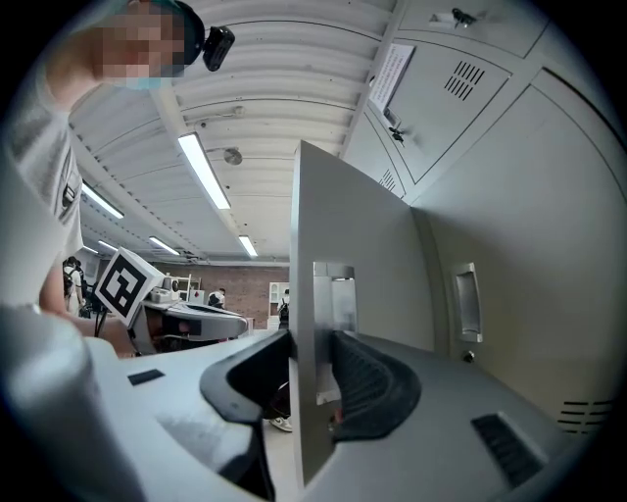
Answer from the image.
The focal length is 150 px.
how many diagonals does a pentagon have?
five
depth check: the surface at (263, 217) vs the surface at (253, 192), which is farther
the surface at (263, 217)
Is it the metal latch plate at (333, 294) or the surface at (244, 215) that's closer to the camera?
the metal latch plate at (333, 294)
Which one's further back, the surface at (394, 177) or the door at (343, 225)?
the surface at (394, 177)
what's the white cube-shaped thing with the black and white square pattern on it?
a fiducial marker cube
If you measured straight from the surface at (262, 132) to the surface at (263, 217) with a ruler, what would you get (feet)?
5.6ft
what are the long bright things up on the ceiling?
strip lights
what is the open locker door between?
the open locker door is between the two black gripper fingers.
